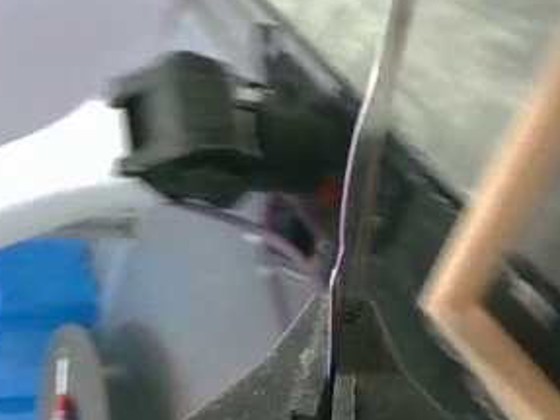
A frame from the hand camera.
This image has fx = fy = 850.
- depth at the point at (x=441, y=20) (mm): 516
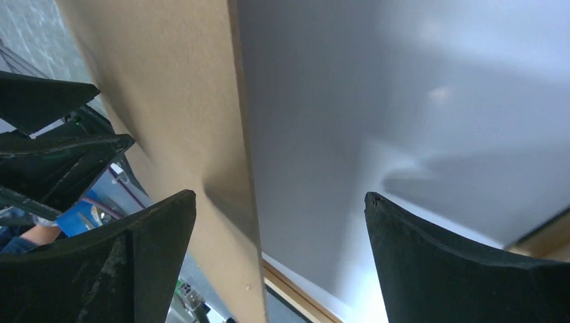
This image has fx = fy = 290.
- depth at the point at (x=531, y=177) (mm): 113
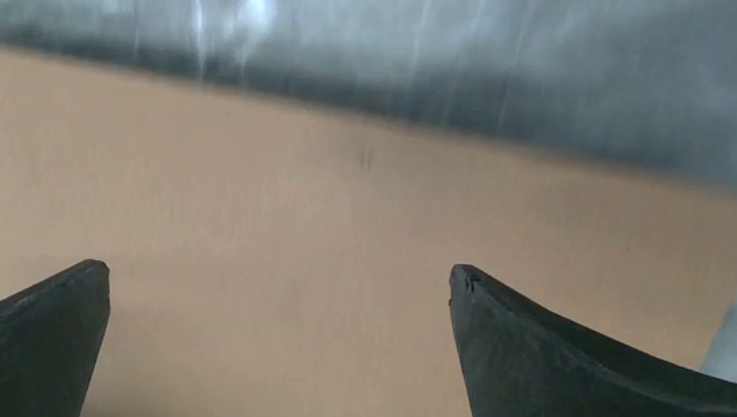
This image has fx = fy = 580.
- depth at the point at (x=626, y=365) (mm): 87
